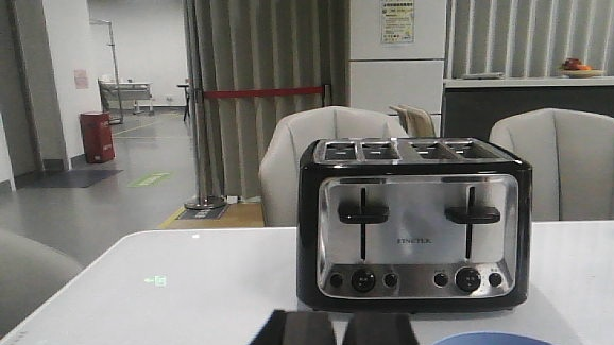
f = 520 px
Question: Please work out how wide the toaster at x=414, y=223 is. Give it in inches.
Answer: 9.8 inches

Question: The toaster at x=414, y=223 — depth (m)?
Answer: It's roughly 0.560 metres from the lens.

